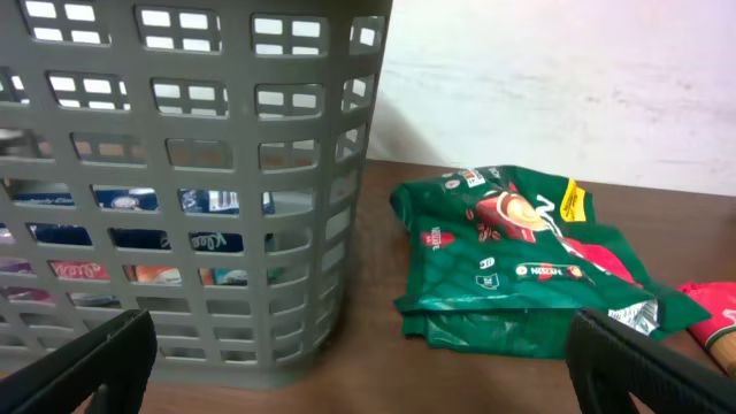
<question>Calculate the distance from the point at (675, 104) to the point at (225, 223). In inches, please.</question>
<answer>Approx. 25.4 inches</answer>
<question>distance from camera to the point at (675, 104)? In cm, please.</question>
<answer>Approx. 53.3 centimeters</answer>
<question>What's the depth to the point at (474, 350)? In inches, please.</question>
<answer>Approx. 11.7 inches</answer>
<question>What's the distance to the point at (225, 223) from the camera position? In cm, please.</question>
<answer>Approx. 17.1 centimeters</answer>
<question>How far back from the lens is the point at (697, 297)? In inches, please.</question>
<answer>Approx. 13.0 inches</answer>
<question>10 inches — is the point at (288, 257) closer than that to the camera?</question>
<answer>Yep</answer>
